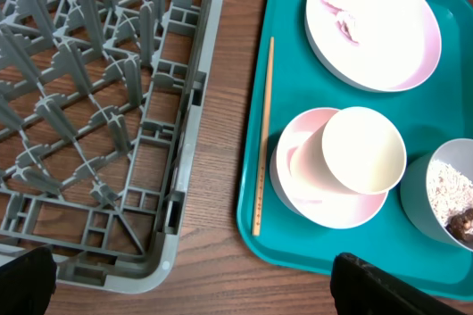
In the camera's view, which way, right or left, should the white cup @ (349, 160) be pushed to move it toward the gripper?
left

If this image were spun half a turn, would the gripper appear right of the white cup @ (349, 160)?
yes

